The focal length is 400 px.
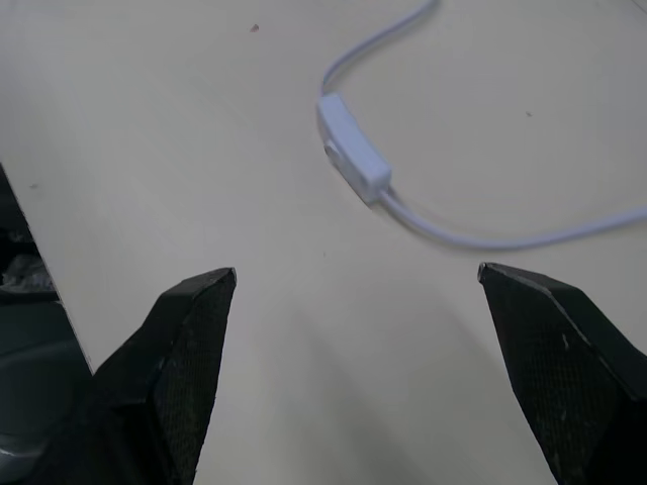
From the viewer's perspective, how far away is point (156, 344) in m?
0.06

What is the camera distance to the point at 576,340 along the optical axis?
65 mm

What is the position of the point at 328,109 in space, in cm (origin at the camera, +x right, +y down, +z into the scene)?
(0.5, -7.0, 21.1)

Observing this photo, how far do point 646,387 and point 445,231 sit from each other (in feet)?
0.49

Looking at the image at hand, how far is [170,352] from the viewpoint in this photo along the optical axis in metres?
0.06

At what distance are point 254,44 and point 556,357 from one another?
9.57 inches

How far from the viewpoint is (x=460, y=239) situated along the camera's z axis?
0.20m

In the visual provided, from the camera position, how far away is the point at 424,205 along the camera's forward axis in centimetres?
20.9

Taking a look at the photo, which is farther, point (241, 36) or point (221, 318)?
point (241, 36)

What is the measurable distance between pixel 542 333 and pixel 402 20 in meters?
0.24

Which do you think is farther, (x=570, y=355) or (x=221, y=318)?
(x=221, y=318)

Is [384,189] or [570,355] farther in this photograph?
[384,189]

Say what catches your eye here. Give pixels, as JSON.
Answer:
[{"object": "thin white cord", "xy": [485, 243]}]

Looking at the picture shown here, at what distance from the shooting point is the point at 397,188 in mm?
214

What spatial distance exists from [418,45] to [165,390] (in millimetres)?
254

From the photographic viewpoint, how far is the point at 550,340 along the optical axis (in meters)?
0.07

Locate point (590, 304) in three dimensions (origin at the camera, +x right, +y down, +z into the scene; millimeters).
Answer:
(49, 11, 71)

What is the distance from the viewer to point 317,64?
0.795 feet
